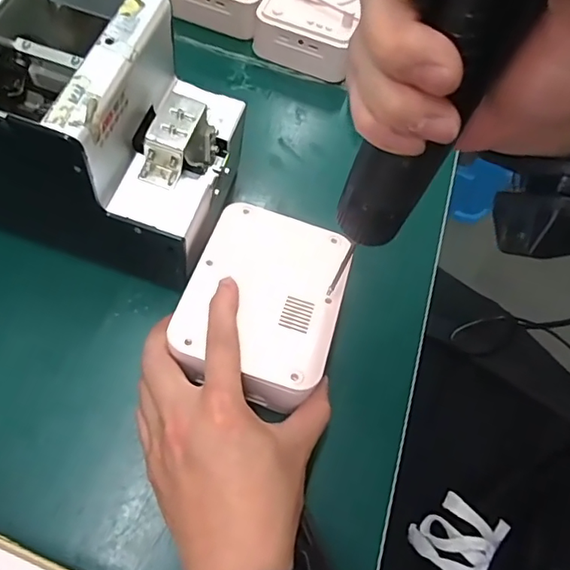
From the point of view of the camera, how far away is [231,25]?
496 mm

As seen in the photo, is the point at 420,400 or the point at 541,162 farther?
the point at 420,400

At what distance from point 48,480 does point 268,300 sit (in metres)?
0.177

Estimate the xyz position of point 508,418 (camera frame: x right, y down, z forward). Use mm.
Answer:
(198, 119, 470)

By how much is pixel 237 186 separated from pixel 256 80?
0.121 meters

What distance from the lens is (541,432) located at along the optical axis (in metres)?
0.457

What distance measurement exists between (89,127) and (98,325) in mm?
154

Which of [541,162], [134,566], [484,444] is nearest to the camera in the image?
[541,162]

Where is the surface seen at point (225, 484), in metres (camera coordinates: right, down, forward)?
(-0.031, 0.100, 0.258)

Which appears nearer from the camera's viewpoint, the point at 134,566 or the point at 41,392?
the point at 134,566

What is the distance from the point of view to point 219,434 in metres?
0.267

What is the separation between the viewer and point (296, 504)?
27.1 centimetres

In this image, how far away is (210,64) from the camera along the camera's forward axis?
1.585ft

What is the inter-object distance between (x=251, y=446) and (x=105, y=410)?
126 mm

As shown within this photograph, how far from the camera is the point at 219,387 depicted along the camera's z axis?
0.279 meters

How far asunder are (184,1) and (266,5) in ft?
0.272

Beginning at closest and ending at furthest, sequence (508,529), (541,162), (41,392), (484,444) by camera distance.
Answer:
(541,162)
(41,392)
(508,529)
(484,444)

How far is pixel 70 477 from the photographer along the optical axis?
0.319 metres

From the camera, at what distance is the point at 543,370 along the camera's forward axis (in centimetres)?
51.4

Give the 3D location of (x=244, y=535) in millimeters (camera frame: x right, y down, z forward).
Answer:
(-20, 122, 252)

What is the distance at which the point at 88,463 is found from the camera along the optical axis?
0.325 meters

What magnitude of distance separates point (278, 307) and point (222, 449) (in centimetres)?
10.0

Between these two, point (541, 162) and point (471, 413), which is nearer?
point (541, 162)
